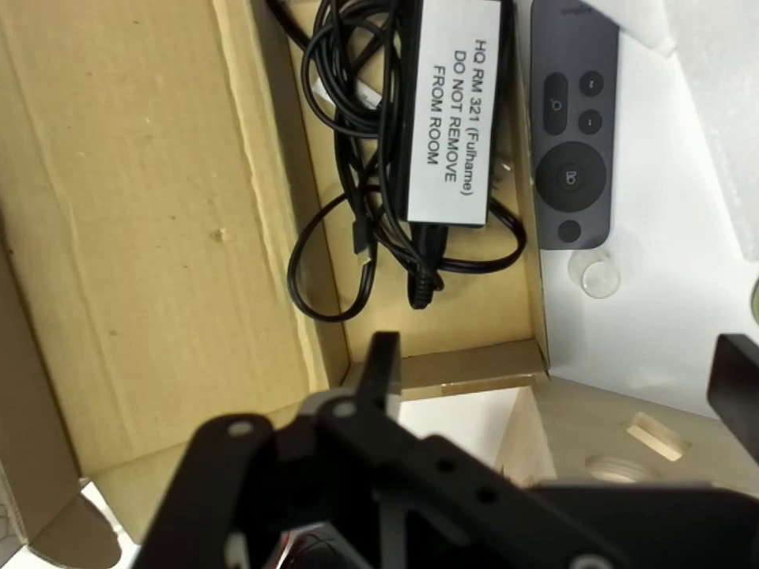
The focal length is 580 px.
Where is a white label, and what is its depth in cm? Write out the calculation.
Position in the image: (458, 40)
Edge pixels: (414, 108), (493, 114)
Apparent span = √((493 - 414)² + (114 - 108)²) = 79 px
True span ≈ 3.7 cm
Depth = focal length · true span / apparent span = 580 · 3.7 / 79 = 27.2 cm
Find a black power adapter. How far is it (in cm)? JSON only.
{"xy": [417, 182], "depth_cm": 27.5}
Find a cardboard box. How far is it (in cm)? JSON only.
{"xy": [135, 156], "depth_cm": 26.5}
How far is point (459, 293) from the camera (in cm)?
35.0
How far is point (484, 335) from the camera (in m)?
0.356
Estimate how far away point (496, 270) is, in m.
0.316
